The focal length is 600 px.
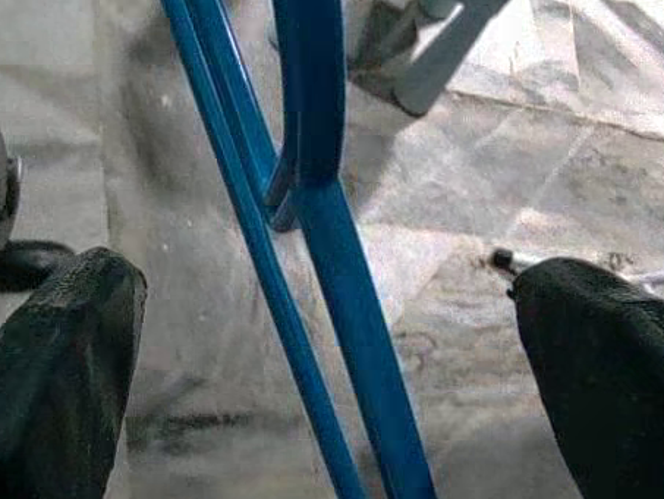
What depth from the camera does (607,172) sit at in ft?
4.191

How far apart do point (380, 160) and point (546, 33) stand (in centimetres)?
57.1

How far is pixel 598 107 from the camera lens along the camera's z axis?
1.330 metres

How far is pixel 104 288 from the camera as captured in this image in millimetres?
81

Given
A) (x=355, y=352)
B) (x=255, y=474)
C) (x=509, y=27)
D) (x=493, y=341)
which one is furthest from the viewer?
(x=509, y=27)

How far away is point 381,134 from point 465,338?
383mm

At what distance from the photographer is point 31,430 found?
58mm

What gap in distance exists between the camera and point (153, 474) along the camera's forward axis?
0.772 meters

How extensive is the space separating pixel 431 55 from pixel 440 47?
0.023 m

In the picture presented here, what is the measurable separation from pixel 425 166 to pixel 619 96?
1.880 feet

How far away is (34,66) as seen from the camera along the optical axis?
88.8cm

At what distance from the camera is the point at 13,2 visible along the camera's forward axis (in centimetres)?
91.1

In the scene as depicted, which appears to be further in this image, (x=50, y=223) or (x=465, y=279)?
(x=465, y=279)

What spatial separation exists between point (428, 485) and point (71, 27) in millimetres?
1003

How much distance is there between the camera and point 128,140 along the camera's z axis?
0.899 meters

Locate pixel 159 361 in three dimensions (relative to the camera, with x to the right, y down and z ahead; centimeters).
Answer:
(-24.4, 15.8, 81.6)

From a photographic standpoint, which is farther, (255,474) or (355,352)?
(255,474)

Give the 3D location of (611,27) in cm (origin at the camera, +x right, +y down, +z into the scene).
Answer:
(64.4, -51.2, 143.9)

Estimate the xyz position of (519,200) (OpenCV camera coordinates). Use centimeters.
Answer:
(35.3, -9.2, 115.6)

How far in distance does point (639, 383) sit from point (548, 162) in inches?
48.19

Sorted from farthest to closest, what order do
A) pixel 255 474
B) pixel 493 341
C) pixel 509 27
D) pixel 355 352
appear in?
pixel 509 27 > pixel 493 341 > pixel 255 474 > pixel 355 352

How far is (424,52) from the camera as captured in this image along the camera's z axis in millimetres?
1029
